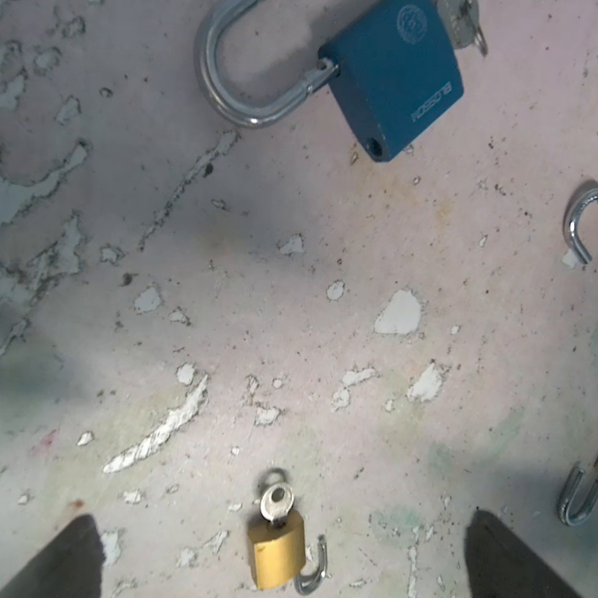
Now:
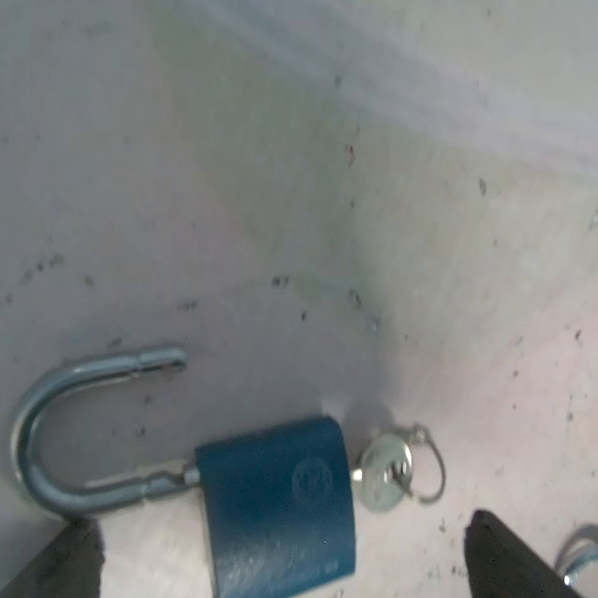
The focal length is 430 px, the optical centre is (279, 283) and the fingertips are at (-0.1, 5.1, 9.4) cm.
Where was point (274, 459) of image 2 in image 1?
[383, 15]
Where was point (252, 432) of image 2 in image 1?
[366, 11]
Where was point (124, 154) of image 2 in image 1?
out of view
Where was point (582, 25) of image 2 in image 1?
out of view
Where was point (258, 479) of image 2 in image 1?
[376, 33]
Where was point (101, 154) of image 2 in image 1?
out of view
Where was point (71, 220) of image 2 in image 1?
out of view
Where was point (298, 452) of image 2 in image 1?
[397, 4]
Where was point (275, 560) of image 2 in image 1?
[406, 89]
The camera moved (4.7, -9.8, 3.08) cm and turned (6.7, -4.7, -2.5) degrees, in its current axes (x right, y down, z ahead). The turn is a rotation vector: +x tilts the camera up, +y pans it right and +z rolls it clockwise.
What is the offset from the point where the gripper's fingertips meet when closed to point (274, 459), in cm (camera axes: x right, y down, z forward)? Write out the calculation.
In image 1: (383, 15)
Lens distortion: small, but non-square pixels can throw off triangulation
Estimated depth ≈ 10.0 cm
Right of the camera ≈ -0.1 cm
Down from the camera ≈ 3.8 cm
Offset = (right, down, depth) - fingertips = (-0.1, 3.8, 10.0) - (-0.1, 5.1, 9.4) = (0.0, -1.3, 0.6) cm
Between the fingers? maybe
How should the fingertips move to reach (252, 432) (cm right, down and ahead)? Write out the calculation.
In image 1: (366, 11)
Lens distortion: small, but non-square pixels can throw off triangulation
Estimated depth ≈ 10.8 cm
Right of the camera ≈ -0.7 cm
Down from the camera ≈ 3.5 cm
Offset = (right, down, depth) - fingertips = (-0.7, 3.5, 10.8) - (-0.1, 5.1, 9.4) = (-0.6, -1.6, 1.4) cm
Between the fingers? no
